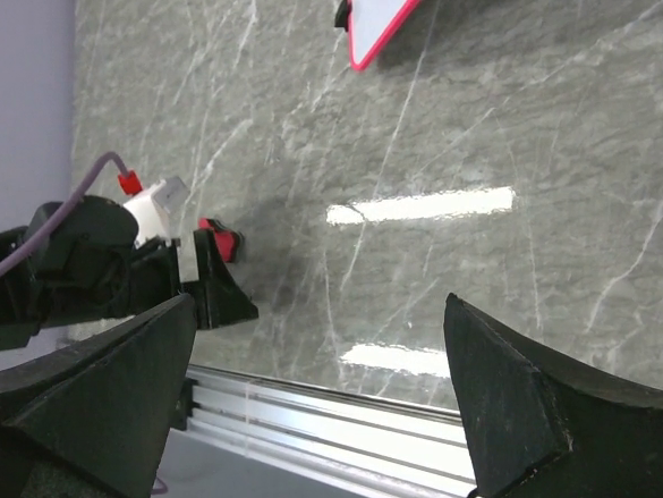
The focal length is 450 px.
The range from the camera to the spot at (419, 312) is 414 mm.
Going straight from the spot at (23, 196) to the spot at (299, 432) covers 654 mm.
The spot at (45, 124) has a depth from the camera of 813 mm.
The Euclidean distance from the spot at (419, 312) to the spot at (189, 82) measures 458 mm.
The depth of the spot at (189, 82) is 624 mm.
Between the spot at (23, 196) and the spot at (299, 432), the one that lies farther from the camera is the spot at (23, 196).
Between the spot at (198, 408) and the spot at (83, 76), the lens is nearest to the spot at (198, 408).
